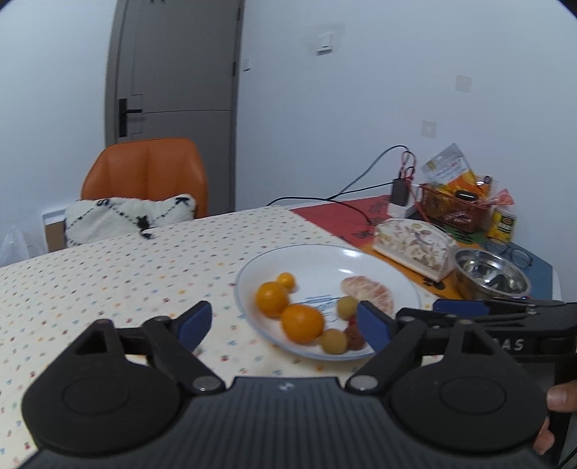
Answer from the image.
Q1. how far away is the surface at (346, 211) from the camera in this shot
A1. The surface at (346, 211) sits about 65.9 cm away.

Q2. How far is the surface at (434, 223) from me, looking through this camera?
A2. I'd say 65.4 cm.

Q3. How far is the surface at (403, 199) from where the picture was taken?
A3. I'd estimate 64.0 cm.

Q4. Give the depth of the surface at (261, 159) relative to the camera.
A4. I'd say 155.5 cm.

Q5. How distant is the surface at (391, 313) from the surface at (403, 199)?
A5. Best guess: 45.1 cm.

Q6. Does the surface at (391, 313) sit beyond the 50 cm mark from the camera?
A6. No

